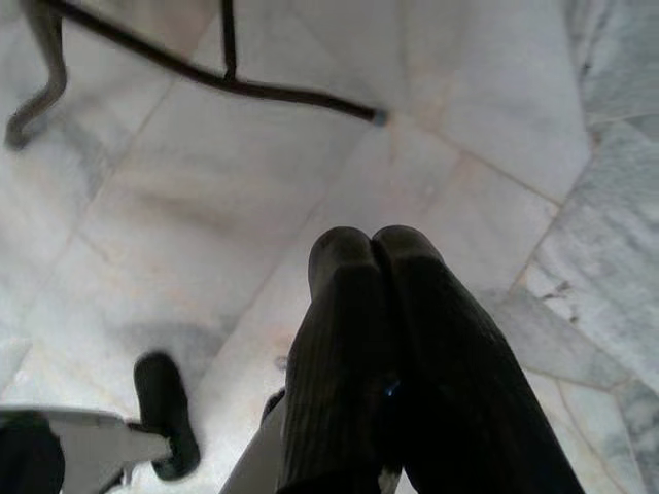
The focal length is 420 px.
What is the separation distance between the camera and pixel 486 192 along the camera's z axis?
64.5 centimetres

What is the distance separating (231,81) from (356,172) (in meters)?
0.232

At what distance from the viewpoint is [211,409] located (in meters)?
0.638

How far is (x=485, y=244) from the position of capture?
2.105ft

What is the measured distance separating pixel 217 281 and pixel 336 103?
32.4 centimetres

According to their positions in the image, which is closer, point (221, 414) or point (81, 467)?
point (81, 467)

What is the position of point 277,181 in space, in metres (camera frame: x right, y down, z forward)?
(-0.084, -0.098, 0.656)

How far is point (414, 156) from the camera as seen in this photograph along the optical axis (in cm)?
65.2

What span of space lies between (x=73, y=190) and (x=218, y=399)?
417 millimetres

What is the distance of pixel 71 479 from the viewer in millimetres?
380

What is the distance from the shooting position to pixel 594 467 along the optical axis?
0.614m

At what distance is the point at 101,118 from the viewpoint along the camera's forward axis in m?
0.686

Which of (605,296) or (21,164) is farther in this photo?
(21,164)

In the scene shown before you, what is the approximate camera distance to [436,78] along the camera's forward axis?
0.659 meters

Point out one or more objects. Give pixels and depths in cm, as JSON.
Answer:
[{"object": "floor", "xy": [186, 206], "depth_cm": 66.2}]

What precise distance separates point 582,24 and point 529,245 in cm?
36.3

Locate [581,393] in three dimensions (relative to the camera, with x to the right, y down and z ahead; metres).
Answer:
(0.377, 0.226, 0.621)
